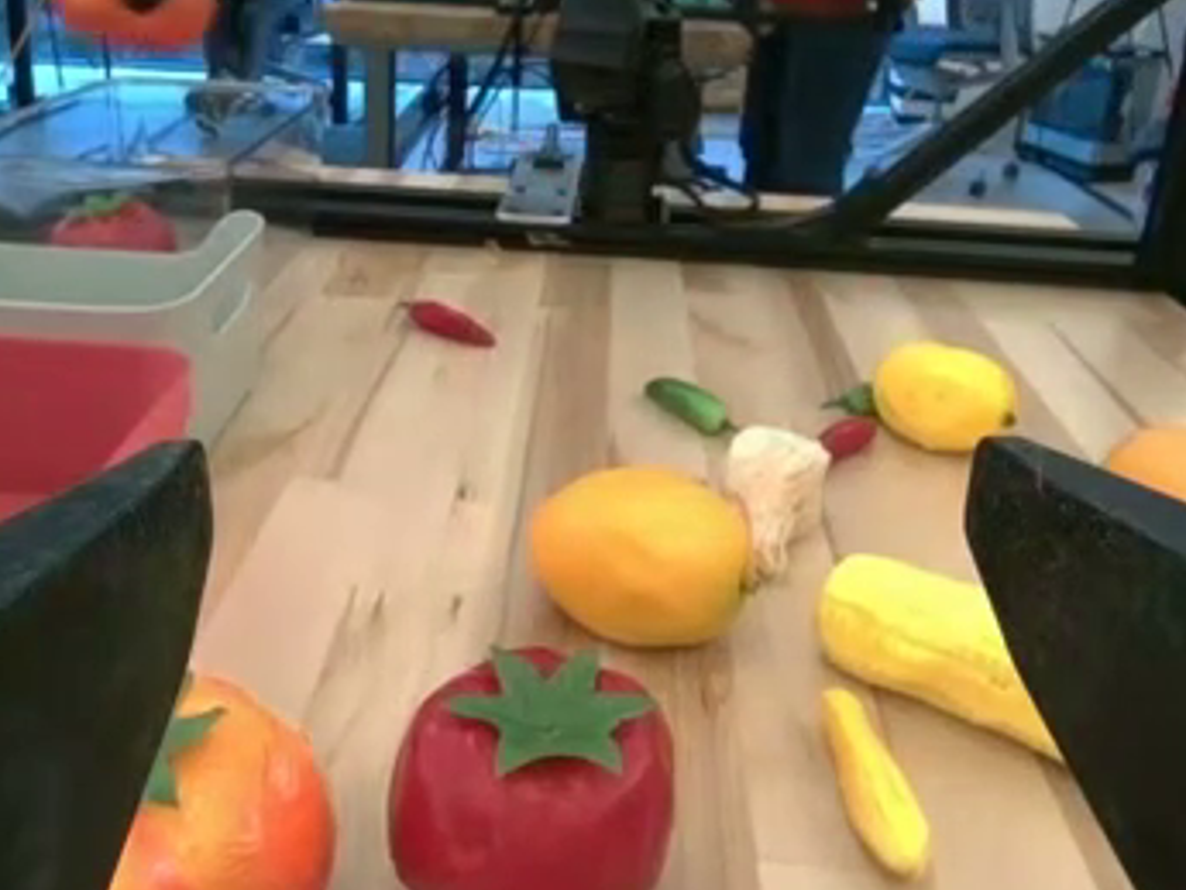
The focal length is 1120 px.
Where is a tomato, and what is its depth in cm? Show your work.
Location: (534, 768)
Edges: (393, 780), (672, 780)
Size in pixels = 672 - 393 = 279 px
Real size ≈ 6.2 cm
Depth = focal length · real size / size in pixels = 1120 · 6.2 / 279 = 24.9 cm
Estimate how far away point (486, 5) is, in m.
2.06
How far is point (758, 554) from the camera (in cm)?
41.0
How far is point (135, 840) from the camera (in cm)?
21.9
